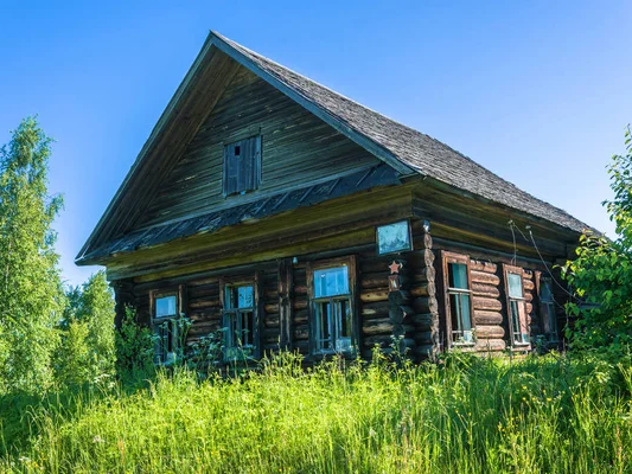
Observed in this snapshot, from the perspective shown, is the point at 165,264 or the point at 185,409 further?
the point at 165,264

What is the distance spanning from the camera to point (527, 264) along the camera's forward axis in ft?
44.1

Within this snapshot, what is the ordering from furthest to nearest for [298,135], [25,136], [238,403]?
[25,136] > [298,135] > [238,403]

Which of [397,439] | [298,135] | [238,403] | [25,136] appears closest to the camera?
[397,439]

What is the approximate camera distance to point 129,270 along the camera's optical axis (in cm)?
1444

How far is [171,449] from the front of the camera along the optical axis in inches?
242

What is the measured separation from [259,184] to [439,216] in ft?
13.0

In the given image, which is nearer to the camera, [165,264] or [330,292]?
[330,292]

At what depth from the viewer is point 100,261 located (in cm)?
1460

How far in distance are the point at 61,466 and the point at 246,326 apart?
5.73 metres

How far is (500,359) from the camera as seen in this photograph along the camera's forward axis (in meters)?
10.7

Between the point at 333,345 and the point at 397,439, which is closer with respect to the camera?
the point at 397,439

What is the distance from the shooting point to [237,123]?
13.3 metres

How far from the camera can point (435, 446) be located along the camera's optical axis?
5032 millimetres

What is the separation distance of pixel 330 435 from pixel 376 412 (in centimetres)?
64

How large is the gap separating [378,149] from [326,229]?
1.95 meters

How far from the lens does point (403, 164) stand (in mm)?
9103

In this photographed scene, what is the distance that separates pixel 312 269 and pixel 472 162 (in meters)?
7.44

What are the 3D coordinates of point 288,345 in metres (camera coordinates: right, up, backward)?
(-0.50, -1.99, -11.23)

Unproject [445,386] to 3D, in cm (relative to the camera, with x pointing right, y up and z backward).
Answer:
(150, -174, -713)

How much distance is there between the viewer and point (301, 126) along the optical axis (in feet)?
39.6

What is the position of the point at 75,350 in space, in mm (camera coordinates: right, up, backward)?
(-14795, -6957, -37642)

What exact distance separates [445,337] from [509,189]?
21.8 feet
